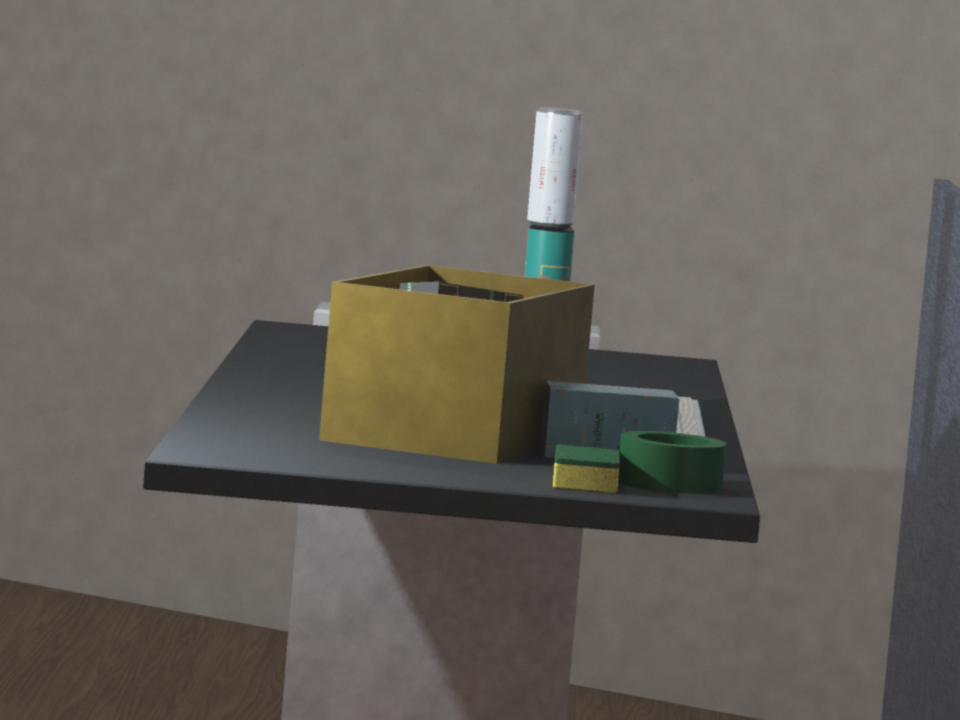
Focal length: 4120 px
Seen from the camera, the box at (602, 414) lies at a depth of four hundred forty centimetres.
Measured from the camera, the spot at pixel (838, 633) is seven hundred seventy-five centimetres away.
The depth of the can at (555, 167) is four hundred seventy centimetres.
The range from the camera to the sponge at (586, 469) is four hundred eighteen centimetres.
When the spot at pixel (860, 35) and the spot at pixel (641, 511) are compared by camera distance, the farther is the spot at pixel (860, 35).
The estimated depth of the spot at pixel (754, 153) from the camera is seven hundred seventy-seven centimetres.
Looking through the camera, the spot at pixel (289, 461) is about four hundred twenty-one centimetres away.
